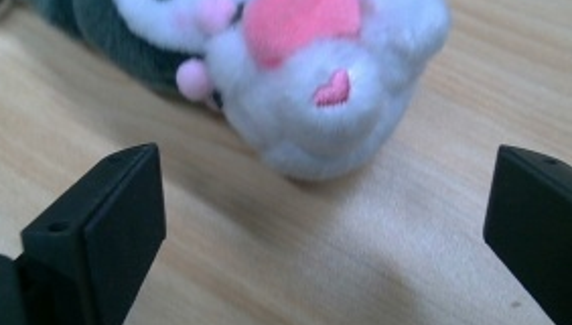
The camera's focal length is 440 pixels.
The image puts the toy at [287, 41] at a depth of 9 centimeters.
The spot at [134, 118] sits 14 centimeters from the camera.
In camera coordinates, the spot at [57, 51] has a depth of 15 centimeters.
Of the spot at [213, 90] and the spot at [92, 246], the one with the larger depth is the spot at [213, 90].
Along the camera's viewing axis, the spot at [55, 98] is 14 centimeters out.
